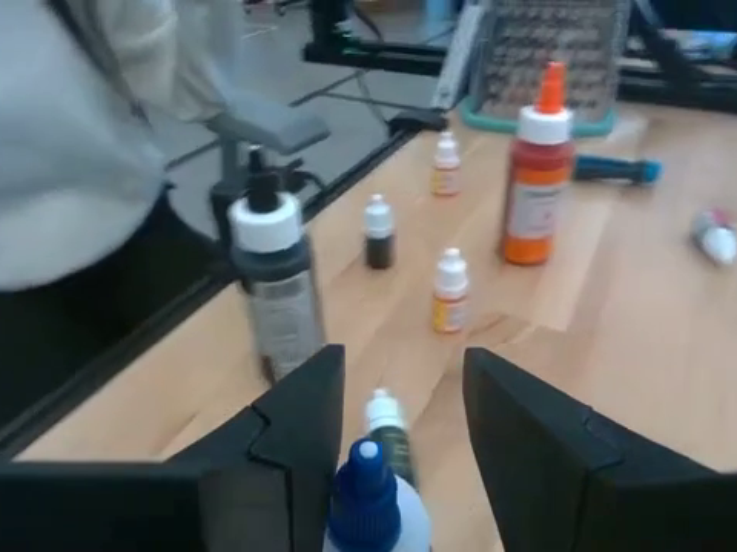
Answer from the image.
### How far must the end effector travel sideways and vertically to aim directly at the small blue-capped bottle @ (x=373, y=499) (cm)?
left 0.9 centimetres and down 1.2 centimetres

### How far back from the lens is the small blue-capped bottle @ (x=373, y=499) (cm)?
8.9 centimetres

